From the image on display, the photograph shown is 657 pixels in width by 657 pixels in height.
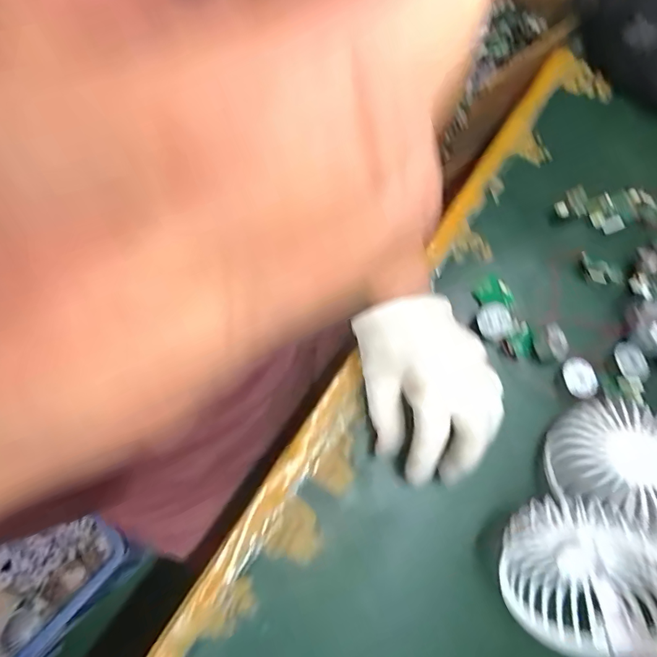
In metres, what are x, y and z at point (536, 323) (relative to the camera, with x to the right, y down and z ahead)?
(0.158, -0.004, 0.322)

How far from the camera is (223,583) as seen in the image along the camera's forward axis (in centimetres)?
27.1

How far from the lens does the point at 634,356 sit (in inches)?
12.65

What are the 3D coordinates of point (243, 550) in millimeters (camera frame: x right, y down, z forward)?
(-55, 145, 275)

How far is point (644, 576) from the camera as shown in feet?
0.81

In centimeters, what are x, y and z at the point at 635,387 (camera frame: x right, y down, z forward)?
(22.4, 4.3, 31.0)

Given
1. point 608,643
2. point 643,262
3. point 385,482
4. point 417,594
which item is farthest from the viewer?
point 385,482

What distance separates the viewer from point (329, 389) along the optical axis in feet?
1.02

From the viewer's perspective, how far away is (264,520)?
281mm

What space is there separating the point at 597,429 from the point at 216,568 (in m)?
0.26

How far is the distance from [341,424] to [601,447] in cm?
16.6

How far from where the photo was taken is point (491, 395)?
10.73 inches

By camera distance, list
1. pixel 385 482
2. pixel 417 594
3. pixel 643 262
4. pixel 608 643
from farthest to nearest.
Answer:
pixel 385 482 → pixel 417 594 → pixel 643 262 → pixel 608 643

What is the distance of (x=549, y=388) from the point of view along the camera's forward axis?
32.3 cm

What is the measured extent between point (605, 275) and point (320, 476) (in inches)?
10.95

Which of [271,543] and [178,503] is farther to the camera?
[178,503]

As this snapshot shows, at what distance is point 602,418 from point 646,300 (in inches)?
4.52

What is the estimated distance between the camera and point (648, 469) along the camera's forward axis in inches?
9.94

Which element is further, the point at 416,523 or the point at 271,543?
the point at 416,523

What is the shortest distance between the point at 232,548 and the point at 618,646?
239 mm

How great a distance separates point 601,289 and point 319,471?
10.61 inches

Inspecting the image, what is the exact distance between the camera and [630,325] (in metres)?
0.33
